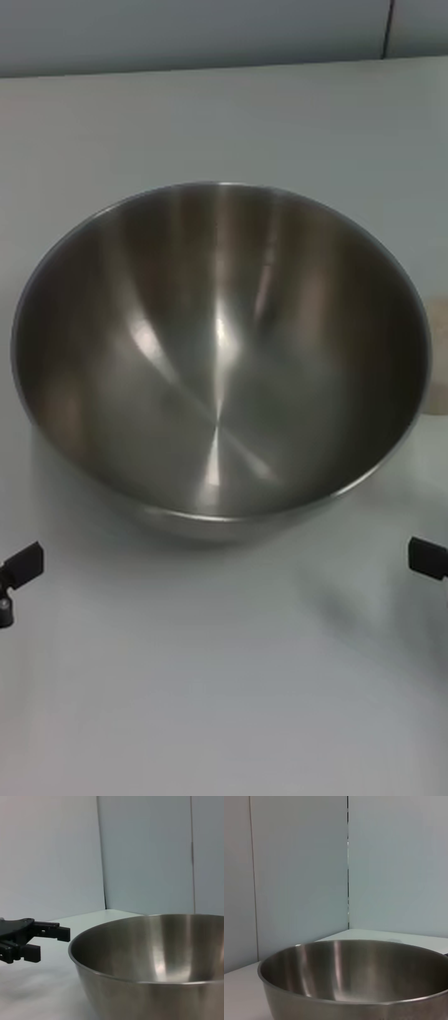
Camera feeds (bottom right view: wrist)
The bowl near (361, 980) is how far from the camera, in centimetres?
Answer:
40.1 centimetres from the camera.
Estimate how far from the lens the surface at (235, 908) is. Give it in centimetres.
Answer:
56.3 centimetres.
Where along the depth axis is the surface at (231, 821), counting from the camera, in centimetres?
Answer:
Its depth is about 54.1 centimetres.
Estimate how far from the lens the surface at (317, 894) is. Give it in centimetres.
Answer:
About 78.8 centimetres from the camera.
So which is further, the surface at (243, 841) or the surface at (359, 823)?
Answer:
The surface at (359, 823), it's more distant.
camera to the surface at (420, 937) distance pls
Give it in centimetres.
Answer:
It's roughly 82.0 centimetres from the lens.
